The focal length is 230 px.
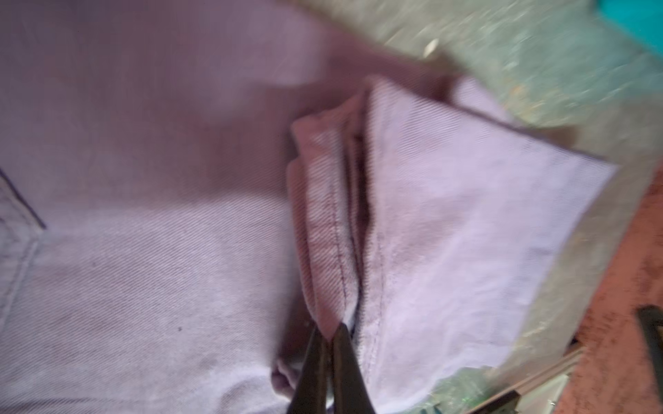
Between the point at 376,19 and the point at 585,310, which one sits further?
the point at 585,310

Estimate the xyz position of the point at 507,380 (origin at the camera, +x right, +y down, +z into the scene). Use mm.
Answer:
(294, 270, 383)

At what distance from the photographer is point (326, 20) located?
11.7cm

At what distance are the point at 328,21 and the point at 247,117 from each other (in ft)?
0.201

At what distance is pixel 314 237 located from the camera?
104 mm

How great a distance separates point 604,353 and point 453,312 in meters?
0.541

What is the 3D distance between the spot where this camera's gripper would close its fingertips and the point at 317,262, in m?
0.029

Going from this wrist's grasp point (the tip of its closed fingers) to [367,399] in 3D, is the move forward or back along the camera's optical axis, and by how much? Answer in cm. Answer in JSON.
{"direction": "back", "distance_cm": 3.3}

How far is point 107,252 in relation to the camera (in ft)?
0.341

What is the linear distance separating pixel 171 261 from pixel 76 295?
3.9 centimetres

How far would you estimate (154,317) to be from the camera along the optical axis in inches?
4.56

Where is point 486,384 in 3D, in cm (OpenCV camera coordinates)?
(24.0, 25.7, 35.5)

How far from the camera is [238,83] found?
10.7 cm

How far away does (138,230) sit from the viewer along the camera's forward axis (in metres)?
0.106

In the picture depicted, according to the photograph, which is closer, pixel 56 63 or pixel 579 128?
pixel 56 63

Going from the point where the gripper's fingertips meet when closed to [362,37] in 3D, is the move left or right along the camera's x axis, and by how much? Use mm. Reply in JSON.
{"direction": "right", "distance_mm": 19}

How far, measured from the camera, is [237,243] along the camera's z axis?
0.401 feet

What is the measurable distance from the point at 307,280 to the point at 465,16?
7.17 inches

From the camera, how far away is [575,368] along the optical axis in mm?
503

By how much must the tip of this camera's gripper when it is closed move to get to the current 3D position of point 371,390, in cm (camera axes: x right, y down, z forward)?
(3.5, 9.1, 9.7)

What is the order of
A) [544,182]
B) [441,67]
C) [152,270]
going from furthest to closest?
[544,182]
[441,67]
[152,270]

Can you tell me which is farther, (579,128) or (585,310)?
(585,310)

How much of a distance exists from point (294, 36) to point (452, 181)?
0.410ft

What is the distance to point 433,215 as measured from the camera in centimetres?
15.0

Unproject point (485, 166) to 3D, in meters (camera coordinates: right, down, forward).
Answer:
(0.116, -0.027, 0.172)

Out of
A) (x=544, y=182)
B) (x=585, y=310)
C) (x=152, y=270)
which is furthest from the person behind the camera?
(x=585, y=310)
